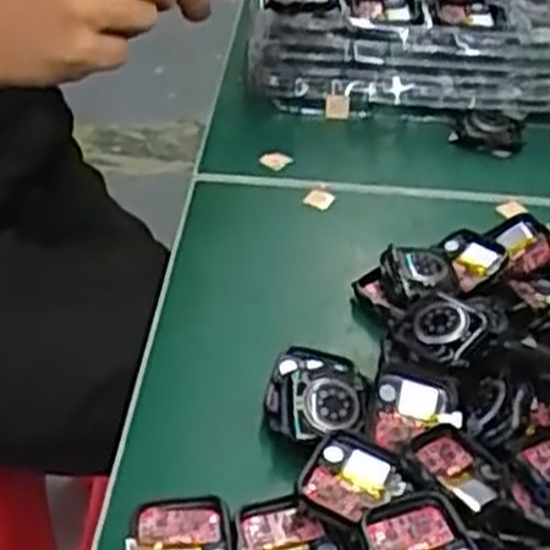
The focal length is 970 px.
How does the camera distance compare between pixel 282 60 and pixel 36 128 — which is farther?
pixel 36 128

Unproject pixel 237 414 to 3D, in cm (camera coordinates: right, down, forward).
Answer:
(-1.6, 6.0, 42.2)

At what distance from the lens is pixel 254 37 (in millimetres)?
669

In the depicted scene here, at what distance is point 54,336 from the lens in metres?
0.657

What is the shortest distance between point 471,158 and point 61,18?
0.268 meters

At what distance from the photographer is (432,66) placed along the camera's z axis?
2.041 feet

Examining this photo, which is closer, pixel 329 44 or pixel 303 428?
pixel 303 428

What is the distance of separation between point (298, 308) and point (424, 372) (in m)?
0.076

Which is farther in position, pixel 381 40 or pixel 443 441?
pixel 381 40

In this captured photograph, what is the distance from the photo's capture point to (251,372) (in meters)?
0.440

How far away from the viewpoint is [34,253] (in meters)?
0.687

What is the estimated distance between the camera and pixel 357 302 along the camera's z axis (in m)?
0.498

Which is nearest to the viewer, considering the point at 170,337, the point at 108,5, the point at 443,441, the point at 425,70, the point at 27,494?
the point at 443,441

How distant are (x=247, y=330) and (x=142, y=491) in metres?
0.100

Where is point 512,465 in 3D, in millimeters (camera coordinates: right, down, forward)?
(92, 73, 379)

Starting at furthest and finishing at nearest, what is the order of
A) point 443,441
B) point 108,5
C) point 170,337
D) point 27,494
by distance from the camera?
point 27,494 → point 108,5 → point 170,337 → point 443,441

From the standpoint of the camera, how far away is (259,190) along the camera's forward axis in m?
0.581

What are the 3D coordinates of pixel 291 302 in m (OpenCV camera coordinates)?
(0.008, 0.014, 0.485)

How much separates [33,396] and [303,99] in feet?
0.866

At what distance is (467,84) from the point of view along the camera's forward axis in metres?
0.630

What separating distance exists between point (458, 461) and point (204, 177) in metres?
0.261

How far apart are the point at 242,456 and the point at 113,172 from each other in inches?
61.13

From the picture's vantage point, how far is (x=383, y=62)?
2.063 feet
